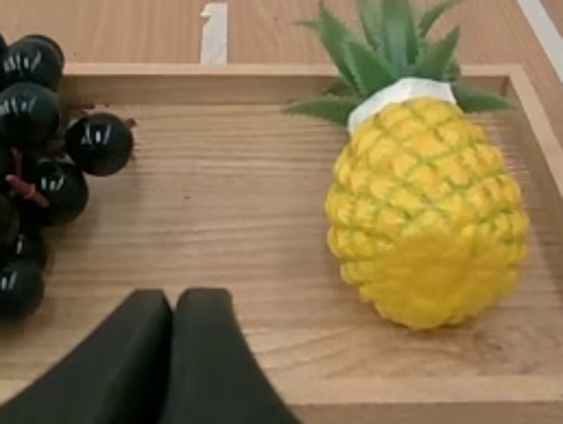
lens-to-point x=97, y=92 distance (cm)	34.4
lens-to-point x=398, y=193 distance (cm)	23.4
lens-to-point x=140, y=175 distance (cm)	31.8
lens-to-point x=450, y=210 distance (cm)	22.9
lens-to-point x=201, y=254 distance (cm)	29.0
